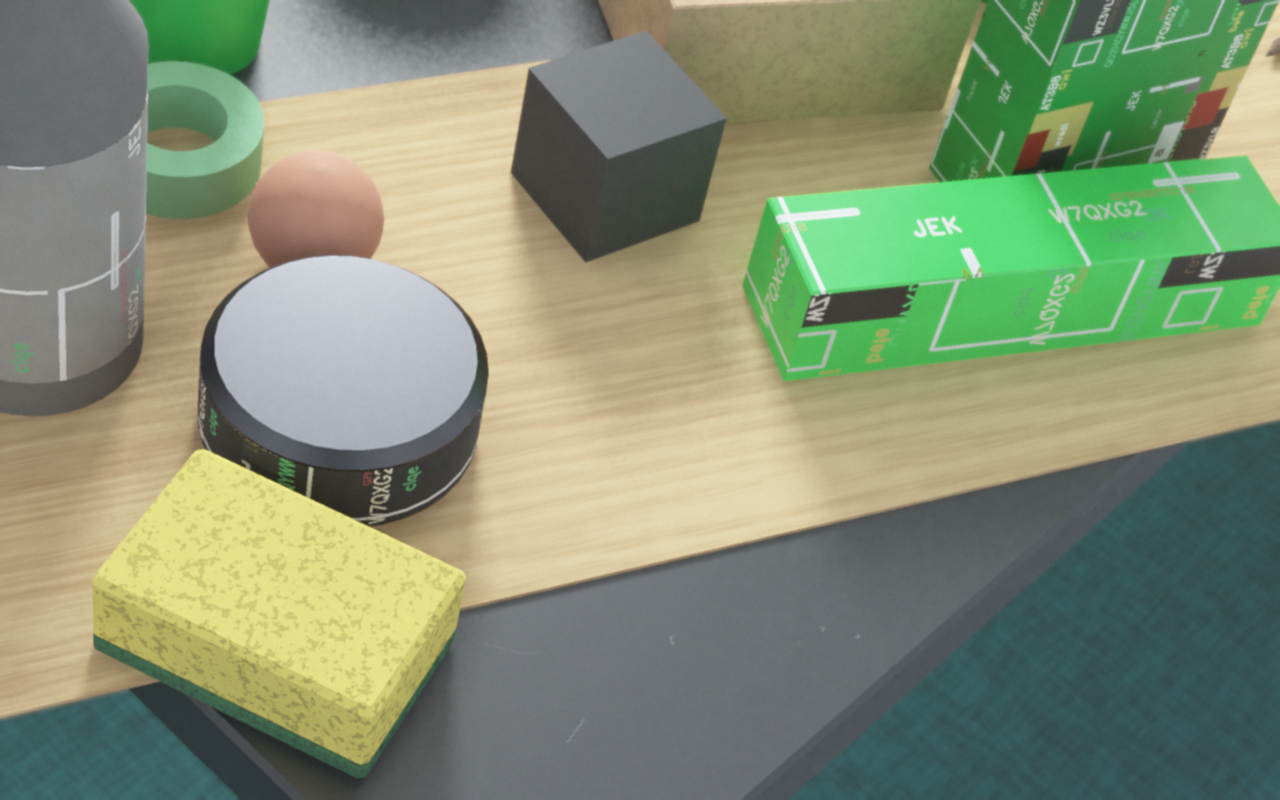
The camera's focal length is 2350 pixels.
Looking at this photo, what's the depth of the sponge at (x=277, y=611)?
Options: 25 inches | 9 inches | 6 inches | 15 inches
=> 25 inches
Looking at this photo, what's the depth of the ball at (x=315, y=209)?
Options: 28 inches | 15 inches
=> 28 inches
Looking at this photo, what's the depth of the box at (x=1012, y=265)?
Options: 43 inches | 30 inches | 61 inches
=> 30 inches
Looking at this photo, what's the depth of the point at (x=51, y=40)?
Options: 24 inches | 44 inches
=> 24 inches
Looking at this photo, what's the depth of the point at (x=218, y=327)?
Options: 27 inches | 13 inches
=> 27 inches
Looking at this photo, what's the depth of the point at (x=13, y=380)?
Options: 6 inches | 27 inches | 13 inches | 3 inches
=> 27 inches
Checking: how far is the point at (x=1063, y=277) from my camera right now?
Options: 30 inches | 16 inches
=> 30 inches
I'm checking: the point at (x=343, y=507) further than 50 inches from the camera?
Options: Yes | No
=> No
